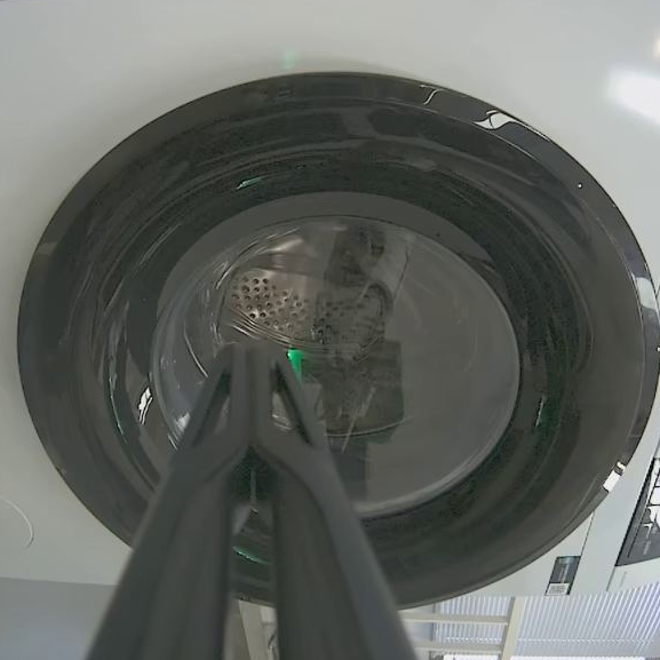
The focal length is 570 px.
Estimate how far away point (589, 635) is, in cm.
191.9
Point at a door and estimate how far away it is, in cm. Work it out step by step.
Pixel: (109, 318)
Edge pixels: (32, 259), (634, 393)
Size in pixels = √((634 - 32)² + (393 - 259)²) = 617 px
Physical size ≈ 40.5 cm
Depth = focal length · physical size / size in pixels = 570 · 40.5 / 617 = 37.4 cm
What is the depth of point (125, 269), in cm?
37.6
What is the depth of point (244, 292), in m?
0.447
